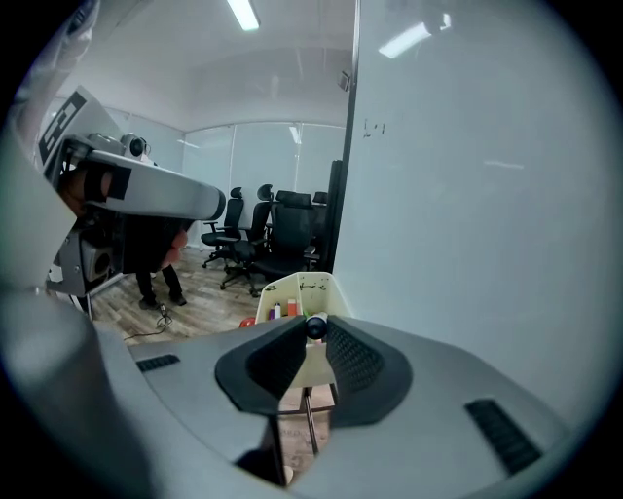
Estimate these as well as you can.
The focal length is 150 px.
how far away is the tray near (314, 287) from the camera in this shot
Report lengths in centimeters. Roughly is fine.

Close to 22 cm.

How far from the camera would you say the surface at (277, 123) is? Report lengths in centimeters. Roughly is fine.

About 180 cm.

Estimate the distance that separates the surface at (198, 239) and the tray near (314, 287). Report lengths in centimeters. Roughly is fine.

285 cm or so.

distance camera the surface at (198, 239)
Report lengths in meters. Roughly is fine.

The surface at (198, 239) sits about 2.20 m away.

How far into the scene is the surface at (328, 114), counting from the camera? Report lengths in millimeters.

1756 mm.

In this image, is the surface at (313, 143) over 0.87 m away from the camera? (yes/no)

yes

